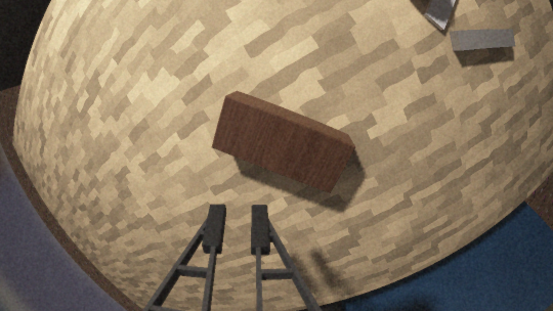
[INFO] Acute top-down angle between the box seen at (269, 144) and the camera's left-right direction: 20 deg
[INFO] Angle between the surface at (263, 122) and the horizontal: 0 deg
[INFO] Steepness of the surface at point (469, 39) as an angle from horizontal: 0 deg
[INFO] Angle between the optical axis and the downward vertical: 25 deg
